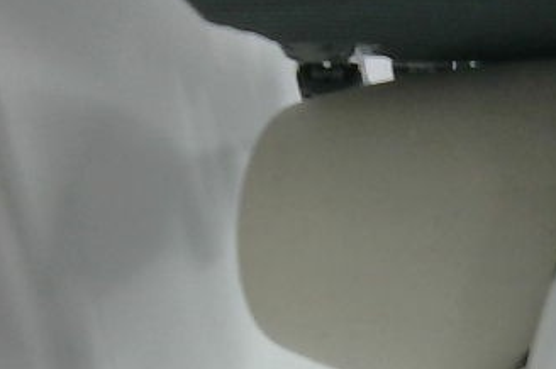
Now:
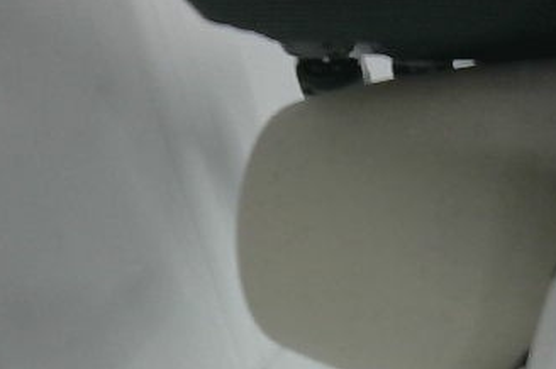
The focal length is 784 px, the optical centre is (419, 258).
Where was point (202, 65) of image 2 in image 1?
out of view
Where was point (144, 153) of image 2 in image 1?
out of view
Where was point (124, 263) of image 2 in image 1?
out of view
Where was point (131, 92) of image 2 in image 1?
out of view
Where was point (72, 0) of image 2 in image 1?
out of view
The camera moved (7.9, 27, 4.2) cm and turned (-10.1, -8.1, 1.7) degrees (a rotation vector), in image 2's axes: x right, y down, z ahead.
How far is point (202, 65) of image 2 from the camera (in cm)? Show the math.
Same point in image 1: out of view, so can't triangulate
Depth: about 29.1 cm
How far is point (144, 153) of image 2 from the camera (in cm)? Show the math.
Same point in image 1: out of view, so can't triangulate
Depth: about 26.5 cm
